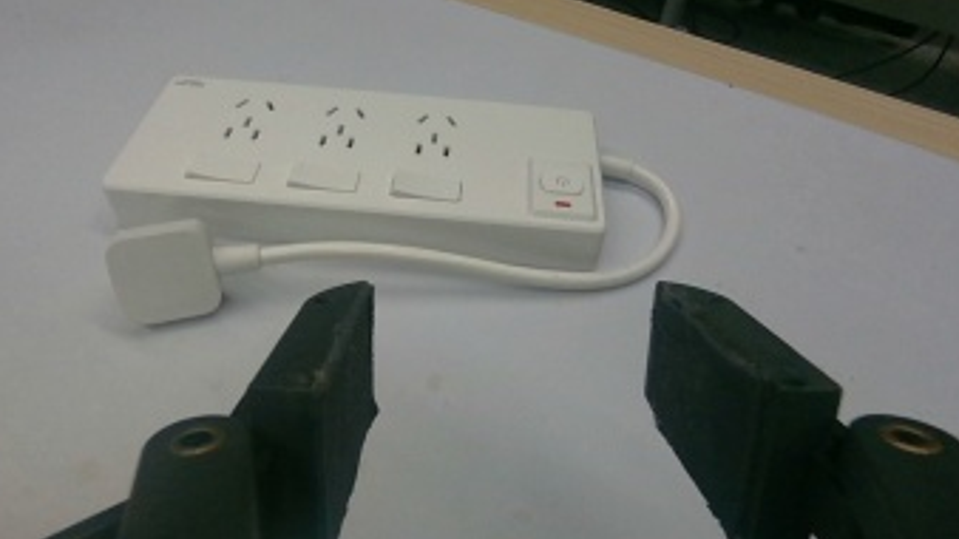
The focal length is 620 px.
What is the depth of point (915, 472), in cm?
6.1
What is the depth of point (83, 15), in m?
0.390
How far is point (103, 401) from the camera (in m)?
0.220
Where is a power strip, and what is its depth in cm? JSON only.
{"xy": [287, 163], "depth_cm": 27.0}
